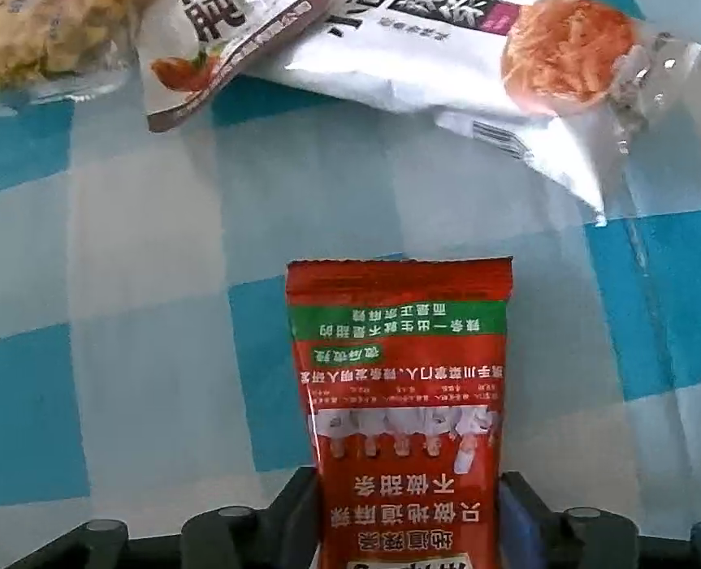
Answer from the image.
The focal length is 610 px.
- the surface at (x=237, y=183) depth from viewpoint: 18.8 cm
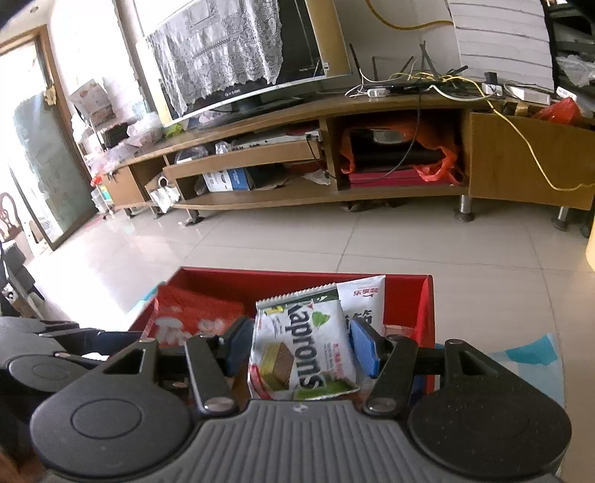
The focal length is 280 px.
- the surface at (x=466, y=68) depth from viewpoint: 63.8 cm
